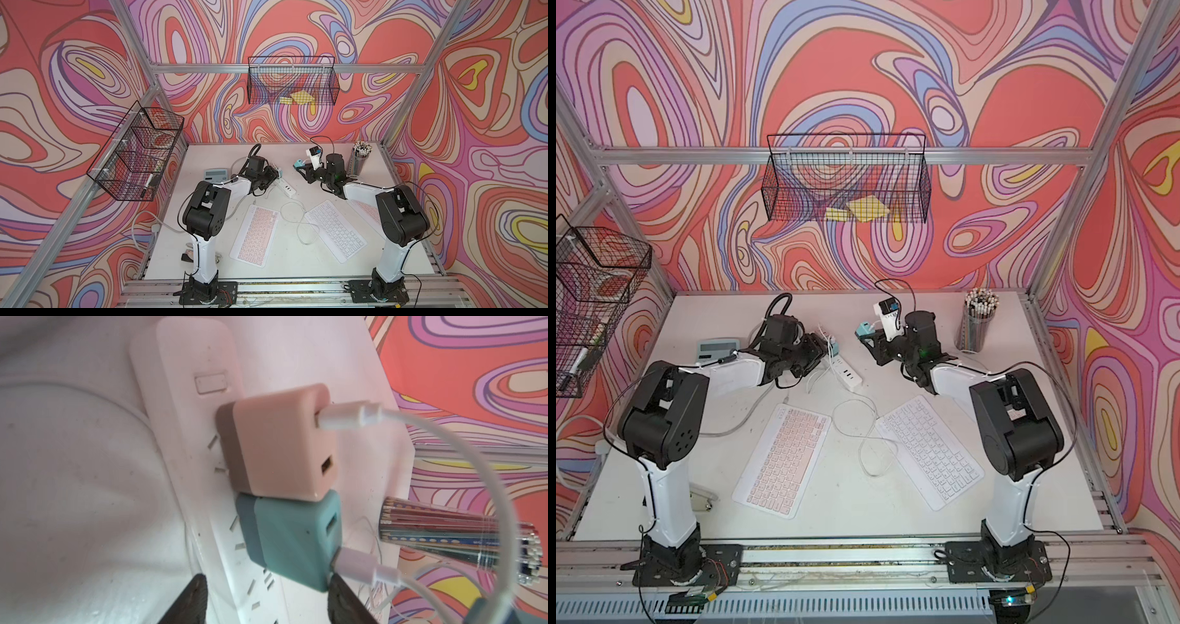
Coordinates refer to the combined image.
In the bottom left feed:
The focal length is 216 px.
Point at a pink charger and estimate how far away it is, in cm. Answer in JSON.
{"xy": [281, 444], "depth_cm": 8.2}
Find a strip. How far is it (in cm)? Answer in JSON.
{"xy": [188, 407], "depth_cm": 9.1}
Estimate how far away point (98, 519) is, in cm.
9.2
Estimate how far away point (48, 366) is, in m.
0.077
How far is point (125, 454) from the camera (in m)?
0.097
